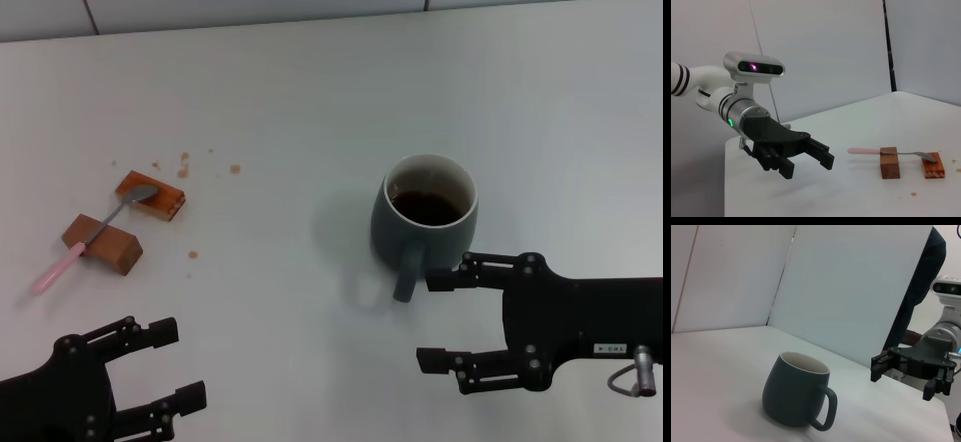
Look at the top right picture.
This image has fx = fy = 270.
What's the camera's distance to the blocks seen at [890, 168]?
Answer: Estimated at 44.9 centimetres.
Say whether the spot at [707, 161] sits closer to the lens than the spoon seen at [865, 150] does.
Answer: No
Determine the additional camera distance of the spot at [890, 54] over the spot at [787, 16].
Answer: That's about 14.5 centimetres.
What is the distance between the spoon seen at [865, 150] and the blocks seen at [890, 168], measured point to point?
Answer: About 7.2 centimetres, straight-line.
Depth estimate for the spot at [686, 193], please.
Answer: 81.1 centimetres from the camera.
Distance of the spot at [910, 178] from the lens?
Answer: 44.7 centimetres from the camera.
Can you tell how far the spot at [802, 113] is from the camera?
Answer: Depth: 86.7 centimetres.
